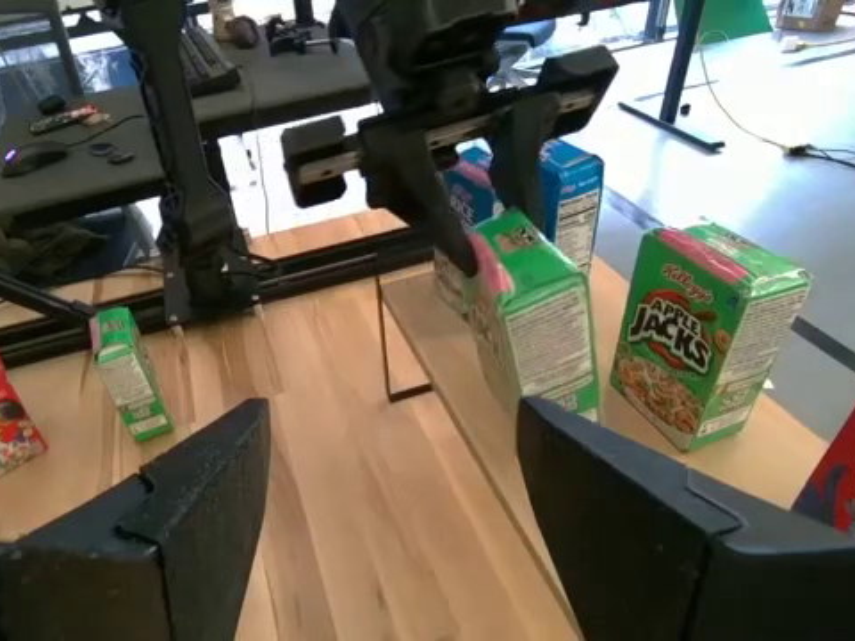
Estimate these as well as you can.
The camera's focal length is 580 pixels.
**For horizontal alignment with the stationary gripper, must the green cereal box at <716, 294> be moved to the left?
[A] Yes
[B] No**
[A]

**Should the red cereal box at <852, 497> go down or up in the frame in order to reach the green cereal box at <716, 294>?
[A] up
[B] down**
[A]

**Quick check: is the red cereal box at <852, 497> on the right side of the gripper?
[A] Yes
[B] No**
[A]

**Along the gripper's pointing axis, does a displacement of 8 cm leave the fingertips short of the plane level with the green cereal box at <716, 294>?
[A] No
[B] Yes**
[B]

